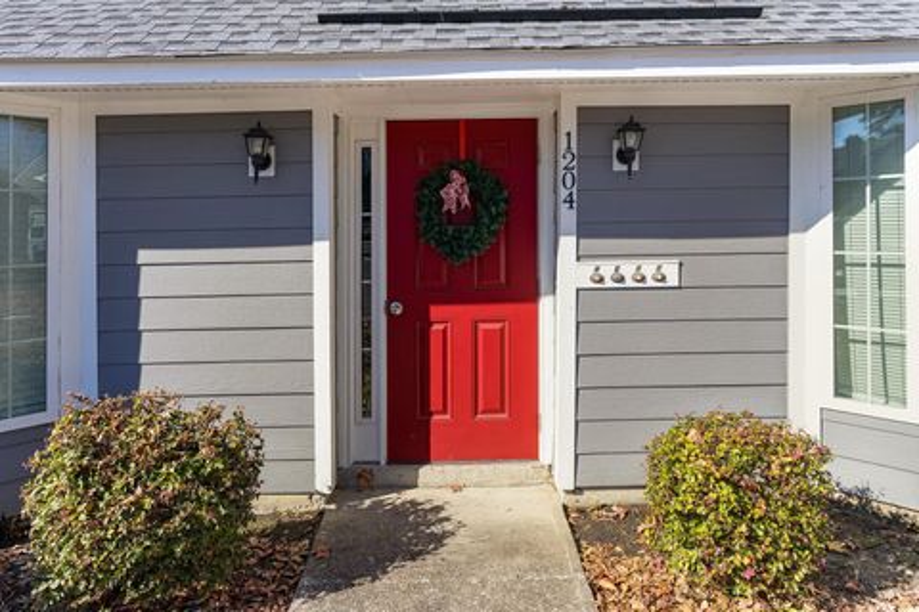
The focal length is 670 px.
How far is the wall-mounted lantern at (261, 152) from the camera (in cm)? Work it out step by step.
Edges: (257, 122), (265, 177)
Actual span ≈ 30.7 cm
Apparent span = sqrt((265 - 257)^2 + (177 - 122)^2) = 56 px
Depth = focal length * actual span / apparent span = 670 * 30.7 / 56 = 367.3 cm
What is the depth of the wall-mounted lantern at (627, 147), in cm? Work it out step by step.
Edges: (639, 122), (627, 175)
Actual span ≈ 30.5 cm
Apparent span = sqrt((639 - 627)^2 + (175 - 122)^2) = 54 px
Depth = focal length * actual span / apparent span = 670 * 30.5 / 54 = 378.4 cm
